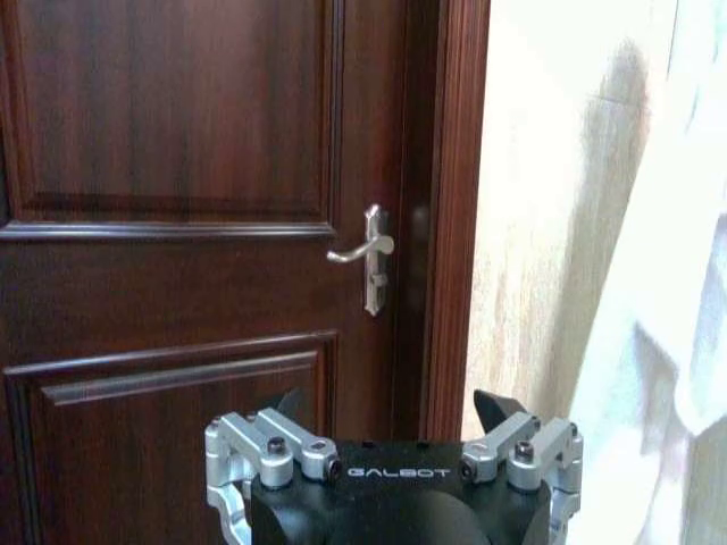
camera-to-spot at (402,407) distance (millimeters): 715
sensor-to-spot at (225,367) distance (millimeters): 612
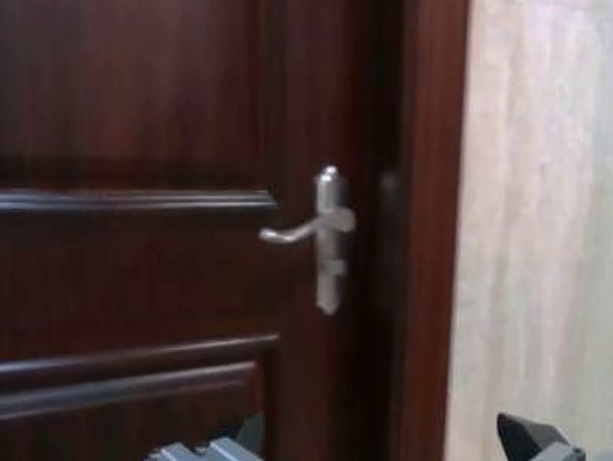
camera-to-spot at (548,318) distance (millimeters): 707
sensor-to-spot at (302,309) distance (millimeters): 693
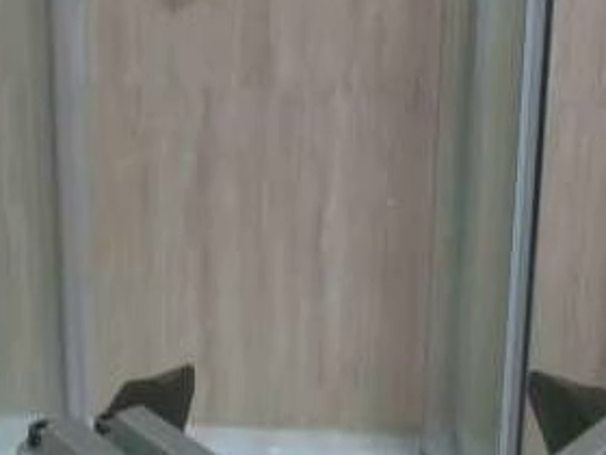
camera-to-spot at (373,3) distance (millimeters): 1102
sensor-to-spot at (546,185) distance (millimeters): 1144
